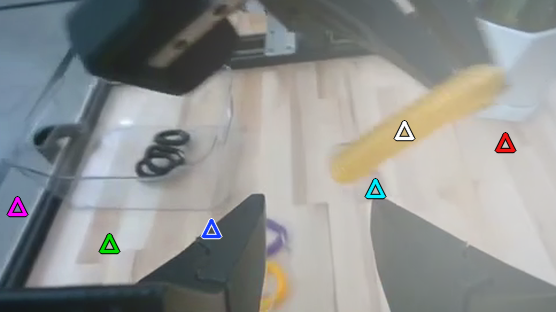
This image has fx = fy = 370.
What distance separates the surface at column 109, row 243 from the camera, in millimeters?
472 mm

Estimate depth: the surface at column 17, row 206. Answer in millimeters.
1656 mm

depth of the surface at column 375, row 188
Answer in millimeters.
466 mm

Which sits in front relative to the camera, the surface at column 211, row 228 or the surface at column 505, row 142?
the surface at column 211, row 228

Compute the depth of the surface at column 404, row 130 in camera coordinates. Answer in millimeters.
110 mm

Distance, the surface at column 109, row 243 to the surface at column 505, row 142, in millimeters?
526 mm

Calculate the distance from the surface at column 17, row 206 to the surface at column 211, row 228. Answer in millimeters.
1945 mm

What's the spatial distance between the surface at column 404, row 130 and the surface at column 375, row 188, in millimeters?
369 mm

